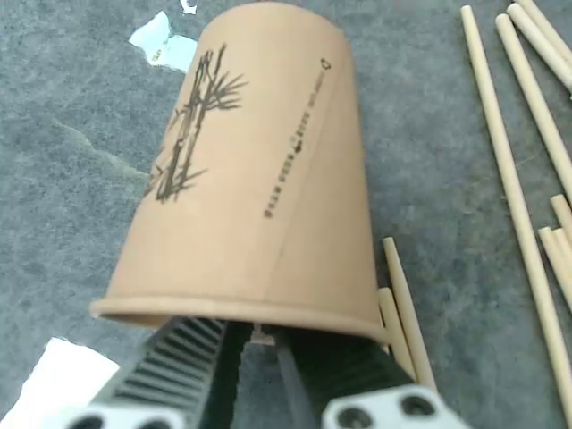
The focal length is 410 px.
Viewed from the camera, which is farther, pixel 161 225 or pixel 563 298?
pixel 563 298

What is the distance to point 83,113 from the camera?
174 mm

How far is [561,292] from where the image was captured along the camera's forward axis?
0.149 m

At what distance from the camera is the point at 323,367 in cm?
8.2

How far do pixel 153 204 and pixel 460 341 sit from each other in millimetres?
118

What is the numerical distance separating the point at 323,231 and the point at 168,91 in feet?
0.408

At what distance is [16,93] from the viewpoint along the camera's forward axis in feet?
0.567

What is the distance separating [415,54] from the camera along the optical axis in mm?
176

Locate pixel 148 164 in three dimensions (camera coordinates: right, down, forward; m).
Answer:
(-0.053, -0.020, 0.171)

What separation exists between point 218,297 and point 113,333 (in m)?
0.102

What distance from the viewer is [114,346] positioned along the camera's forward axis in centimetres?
15.4

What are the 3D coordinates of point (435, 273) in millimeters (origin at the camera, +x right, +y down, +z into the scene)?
(58, 22, 146)

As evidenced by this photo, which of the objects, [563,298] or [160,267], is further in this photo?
[563,298]

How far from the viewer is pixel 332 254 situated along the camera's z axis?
3.29 inches

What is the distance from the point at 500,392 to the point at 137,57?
0.198 metres

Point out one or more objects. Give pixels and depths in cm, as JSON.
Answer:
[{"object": "white scrap", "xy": [164, 40], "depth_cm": 18.4}, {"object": "printed cup", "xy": [258, 170], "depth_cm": 8.5}]

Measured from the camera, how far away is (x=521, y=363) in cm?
14.6
